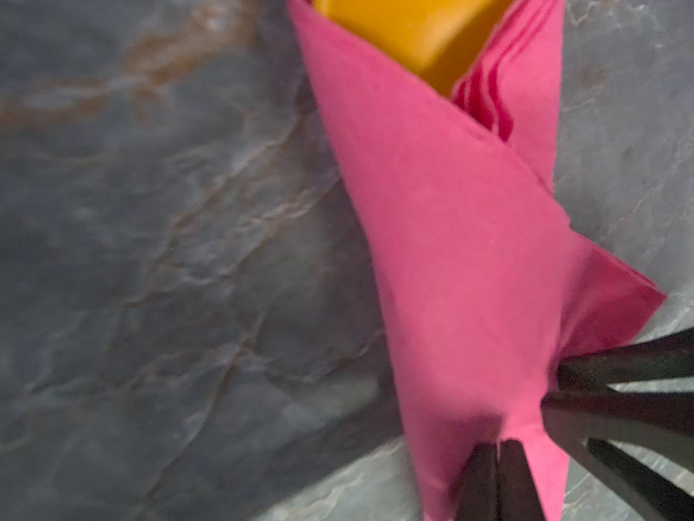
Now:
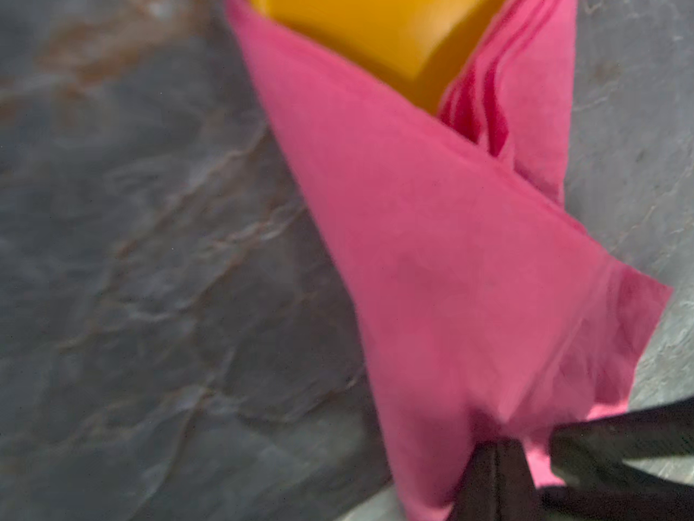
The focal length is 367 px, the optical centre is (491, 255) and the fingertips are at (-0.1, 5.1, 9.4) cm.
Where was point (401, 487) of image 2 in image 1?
[411, 450]
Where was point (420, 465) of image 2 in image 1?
[431, 430]
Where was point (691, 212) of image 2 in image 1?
[677, 207]
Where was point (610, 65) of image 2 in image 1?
[596, 70]
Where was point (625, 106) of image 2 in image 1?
[611, 107]
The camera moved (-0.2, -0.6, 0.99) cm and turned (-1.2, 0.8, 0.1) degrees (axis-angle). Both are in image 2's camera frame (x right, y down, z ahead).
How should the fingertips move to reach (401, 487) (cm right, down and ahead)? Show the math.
Same point in image 1: (411, 450)
Lens distortion: small
Without the rotation = (411, 450) rotated by (1.2, -0.8, -0.1) degrees = (407, 441)
Parallax in y = 441 - 487 = -46 px
Pixels from centre = 441 - 255 = 186 px
Depth = (focal length · move down - pixels from centre · move ahead) / parallax = (367 · (-0.6) - 186 · 0.99) / (-46) = (-220.2 - 184.14) / (-46) = -404.34 / (-46) = 8.8 cm
Right of the camera ≈ -2.2 cm
Down from the camera ≈ 5.2 cm
Offset = (right, down, depth) - fingertips = (-2.2, 5.2, 8.8) - (-0.1, 5.1, 9.4) = (-2.1, 0.1, -0.6) cm
Would the fingertips close on that exact spot? maybe
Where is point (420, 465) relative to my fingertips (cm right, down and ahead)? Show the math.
Same point in image 1: (431, 430)
Lens distortion: small
Without the rotation = (431, 430) rotated by (1.2, -0.8, -0.1) degrees = (427, 421)
Parallax in y = 421 - 465 = -44 px
Pixels from centre = 421 - 255 = 166 px
Depth = (focal length · move down - pixels from centre · move ahead) / parallax = (367 · (-0.6) - 166 · 0.99) / (-44) = (-220.2 - 164.34) / (-44) = -384.54 / (-44) = 8.7 cm
Right of the camera ≈ -1.7 cm
Down from the camera ≈ 4.7 cm
Offset = (right, down, depth) - fingertips = (-1.7, 4.7, 8.7) - (-0.1, 5.1, 9.4) = (-1.6, -0.4, -0.7) cm
Would the fingertips close on that exact spot? yes
